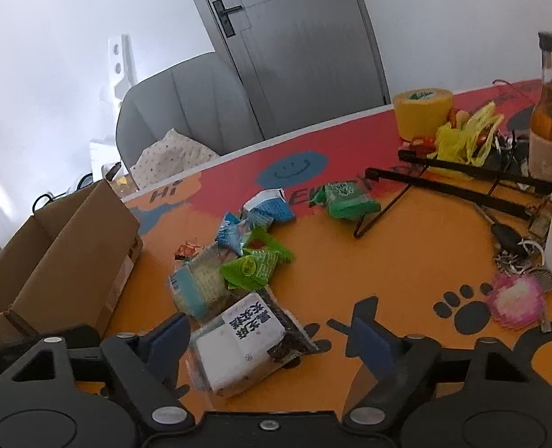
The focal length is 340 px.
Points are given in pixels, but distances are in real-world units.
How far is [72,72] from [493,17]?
2.155 m

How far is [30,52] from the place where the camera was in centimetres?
154.2

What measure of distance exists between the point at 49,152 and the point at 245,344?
243.5 cm

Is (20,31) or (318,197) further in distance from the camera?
(20,31)

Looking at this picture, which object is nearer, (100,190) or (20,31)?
(100,190)

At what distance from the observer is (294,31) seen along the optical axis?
1659 mm

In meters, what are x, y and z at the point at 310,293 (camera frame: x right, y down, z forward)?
(0.026, 0.053, 0.255)

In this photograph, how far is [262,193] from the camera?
33.6cm

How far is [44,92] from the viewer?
1.714m

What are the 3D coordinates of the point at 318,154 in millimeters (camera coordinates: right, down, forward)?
(57, -93, 445)

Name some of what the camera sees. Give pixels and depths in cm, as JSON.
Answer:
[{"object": "white-labelled packet", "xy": [246, 346], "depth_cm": 20.4}, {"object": "tabletop mat", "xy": [373, 256], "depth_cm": 26.3}]

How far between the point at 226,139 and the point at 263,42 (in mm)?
995

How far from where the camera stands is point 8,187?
82.16 inches

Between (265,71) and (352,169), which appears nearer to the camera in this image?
(352,169)

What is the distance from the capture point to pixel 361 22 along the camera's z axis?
5.312 feet

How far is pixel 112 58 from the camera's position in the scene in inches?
64.37

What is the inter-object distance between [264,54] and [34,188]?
1.952m

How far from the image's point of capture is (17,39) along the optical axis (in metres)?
1.472
